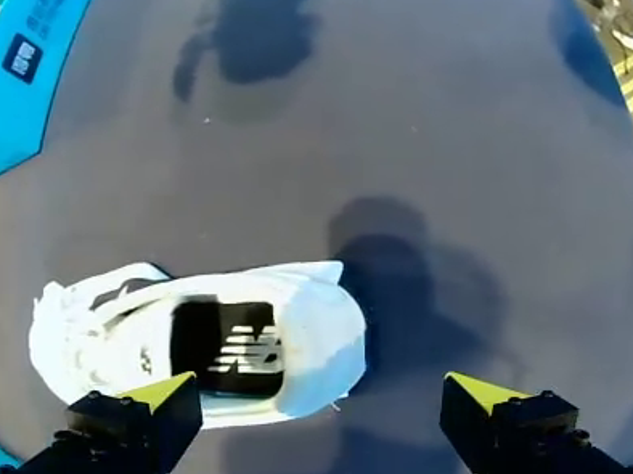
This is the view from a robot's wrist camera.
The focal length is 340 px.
**Tell which is farther away: point (x=334, y=408) or point (x=193, y=142).**
Point (x=193, y=142).

**Quick one: depth of the shoe at (x=200, y=347) in mm?**
Roughly 191 millimetres.

**closer to camera: point (x=368, y=331) or point (x=203, y=153)?**
Point (x=368, y=331).

**what is distance of point (x=270, y=87) to the camera
Use mm.**
Roughly 259 millimetres.

**Is it the case that point (x=235, y=396) is closer to the camera than point (x=183, y=156)? Answer yes or no.**
Yes.

